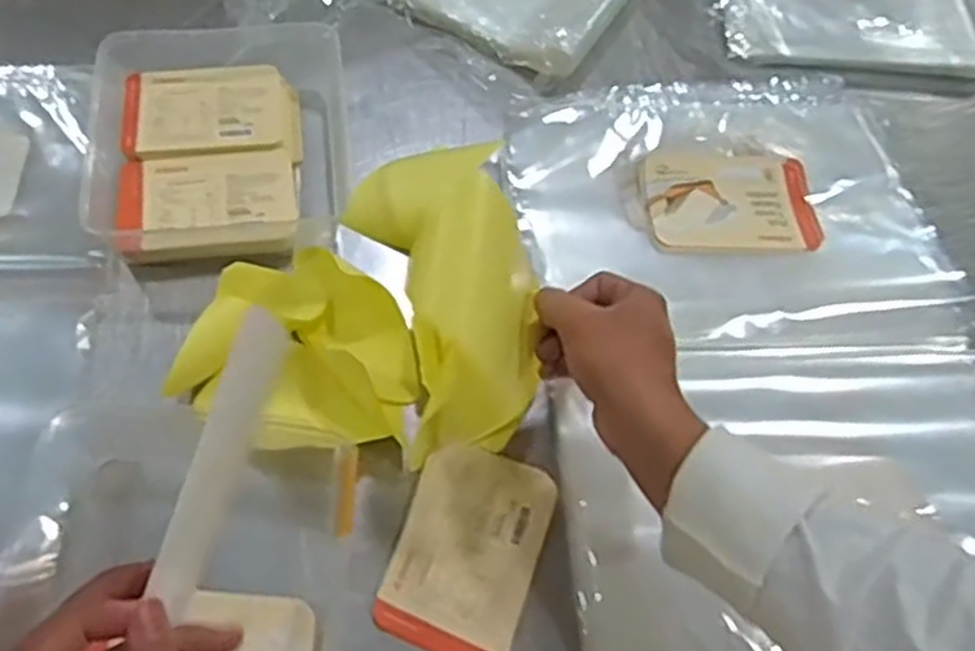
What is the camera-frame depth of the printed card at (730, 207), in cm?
67.5
